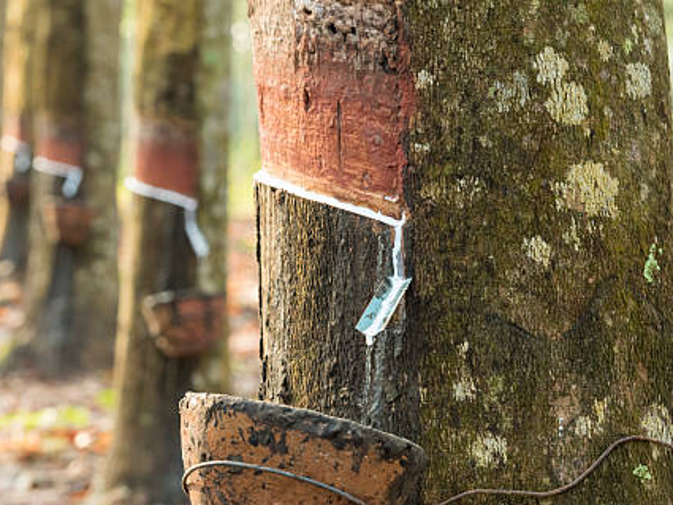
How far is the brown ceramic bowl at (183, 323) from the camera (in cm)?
430.9
